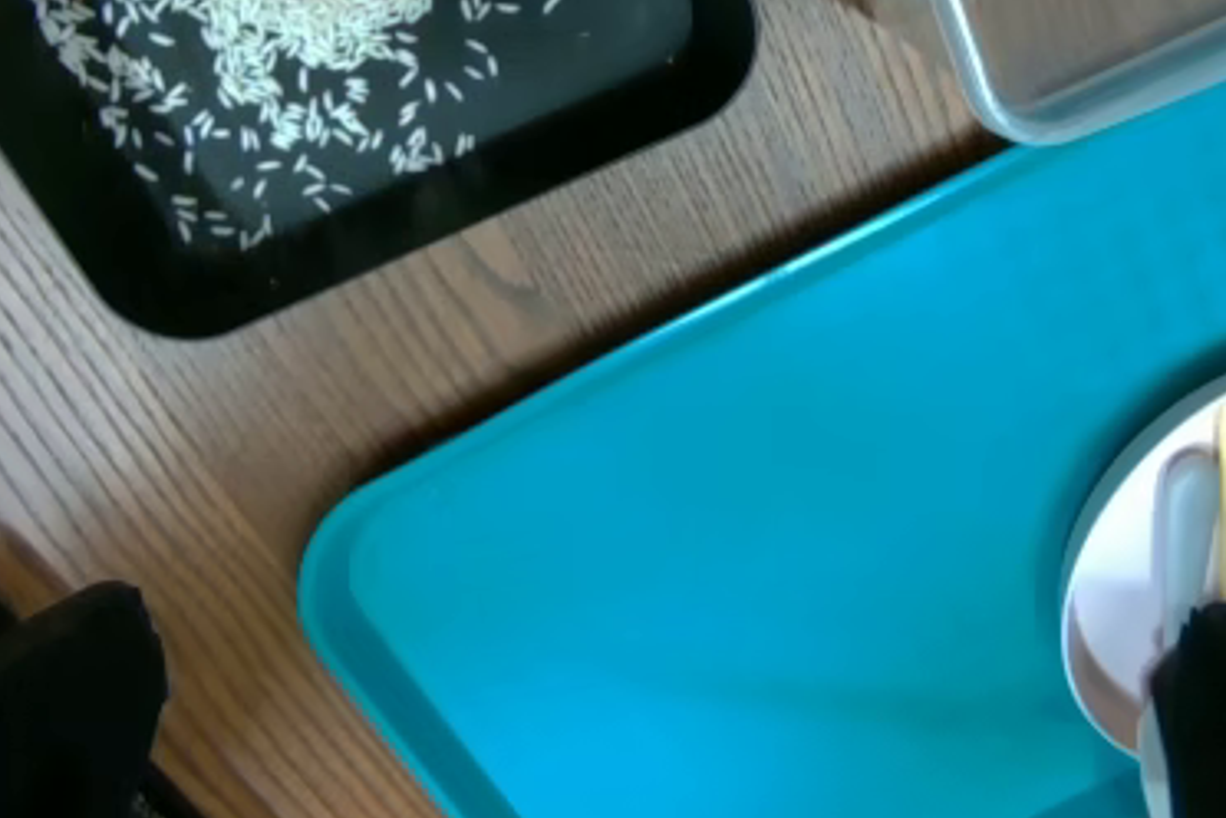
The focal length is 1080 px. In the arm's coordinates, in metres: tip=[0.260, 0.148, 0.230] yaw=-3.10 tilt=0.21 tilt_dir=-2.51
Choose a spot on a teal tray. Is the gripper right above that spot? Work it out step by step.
Teal tray: pixel (677, 611)
Spot straight below the gripper: (530, 112)
Offset right in the image ≈ 0.046 m
Offset up in the image ≈ -0.182 m
Image right, in the arm's axes = (cos(yaw), sin(yaw)) = (cos(-3.10), sin(-3.10)) = (-0.999, -0.042)
Image up, in the arm's axes = (-sin(yaw), cos(yaw)) = (0.042, -0.999)
Move = offset right * image right + offset up * image up = 0.046 * (-0.999, -0.042) + (-0.182) * (0.042, -0.999) = (-0.054, 0.180) m
New position = tip + move = (0.260, 0.148) + (-0.054, 0.180) = (0.206, 0.328) m
Length of the move = sqrt((-0.054)^2 + 0.180^2) = 0.188 m
Lined up (within 0.02 m)? 0.188 >= 0.02, so no
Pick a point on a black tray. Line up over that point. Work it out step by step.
Black tray: pixel (575, 110)
Spot straight below the gripper: (530, 112)
Offset right in the image ≈ 0.013 m
Offset up in the image ≈ 0.000 m
Image right, in the arm's axes = (cos(yaw), sin(yaw)) = (cos(-3.10), sin(-3.10)) = (-0.999, -0.042)
Image up, in the arm's axes = (-sin(yaw), cos(yaw)) = (0.042, -0.999)
Move = offset right * image right + offset up * image up = 0.013 * (-0.999, -0.042) + 0.000 * (0.042, -0.999) = (-0.013, -0.001) m
New position = tip + move = (0.260, 0.148) + (-0.013, -0.001) = (0.247, 0.147) m
Length of the move = sqrt((-0.013)^2 + (-0.001)^2) = 0.013 m
Lined up to begin with (within 0.02 m)? 0.013 < 0.02, so yes
